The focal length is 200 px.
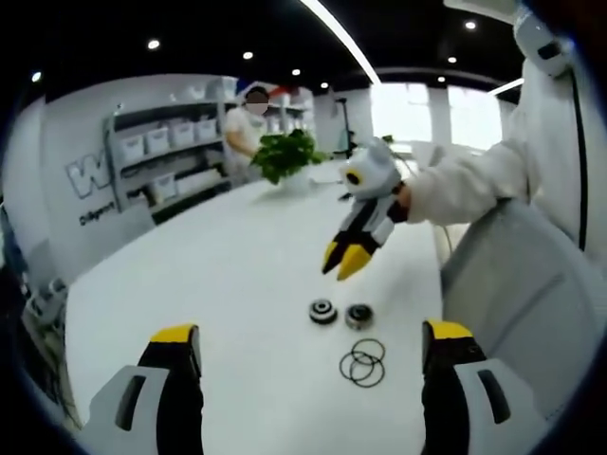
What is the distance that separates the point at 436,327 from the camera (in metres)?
0.087

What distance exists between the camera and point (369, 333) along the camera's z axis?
0.821 ft

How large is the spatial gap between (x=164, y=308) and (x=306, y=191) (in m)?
0.793

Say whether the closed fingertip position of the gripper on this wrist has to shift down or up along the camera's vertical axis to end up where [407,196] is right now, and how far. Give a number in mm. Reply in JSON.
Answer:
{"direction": "up", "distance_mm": 113}

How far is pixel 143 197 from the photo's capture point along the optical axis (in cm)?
166.4

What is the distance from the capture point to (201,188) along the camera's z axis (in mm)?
2241

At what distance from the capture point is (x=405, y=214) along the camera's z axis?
0.287 m

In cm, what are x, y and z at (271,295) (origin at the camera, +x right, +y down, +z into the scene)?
(-6.6, 11.3, 34.8)

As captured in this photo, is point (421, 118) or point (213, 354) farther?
point (421, 118)

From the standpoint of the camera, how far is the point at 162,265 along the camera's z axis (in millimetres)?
478

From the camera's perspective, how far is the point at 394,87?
3.899m

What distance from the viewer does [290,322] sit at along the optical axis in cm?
28.8

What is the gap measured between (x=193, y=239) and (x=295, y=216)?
1.223 feet

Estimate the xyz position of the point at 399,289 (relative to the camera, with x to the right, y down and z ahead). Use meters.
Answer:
(0.159, 0.099, 0.316)

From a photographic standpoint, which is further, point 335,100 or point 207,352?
point 335,100

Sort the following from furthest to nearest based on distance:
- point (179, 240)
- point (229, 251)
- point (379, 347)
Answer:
point (179, 240) > point (229, 251) > point (379, 347)

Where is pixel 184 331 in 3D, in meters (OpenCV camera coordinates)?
(-0.064, 0.051, 0.081)

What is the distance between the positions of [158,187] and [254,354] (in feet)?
7.677

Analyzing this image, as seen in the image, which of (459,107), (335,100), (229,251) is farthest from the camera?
(459,107)

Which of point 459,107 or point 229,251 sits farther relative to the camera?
point 459,107

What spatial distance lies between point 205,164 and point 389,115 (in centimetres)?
449.6

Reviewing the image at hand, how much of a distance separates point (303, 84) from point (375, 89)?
190.7 cm

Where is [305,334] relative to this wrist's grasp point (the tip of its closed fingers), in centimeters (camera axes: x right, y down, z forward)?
(-0.7, 8.7, 14.9)

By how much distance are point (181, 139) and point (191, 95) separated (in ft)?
1.928

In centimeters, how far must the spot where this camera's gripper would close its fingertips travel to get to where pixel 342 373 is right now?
14.6

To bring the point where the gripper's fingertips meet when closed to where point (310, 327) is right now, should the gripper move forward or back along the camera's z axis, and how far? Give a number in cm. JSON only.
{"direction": "forward", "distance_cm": 16.0}

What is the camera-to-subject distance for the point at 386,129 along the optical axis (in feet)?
14.728
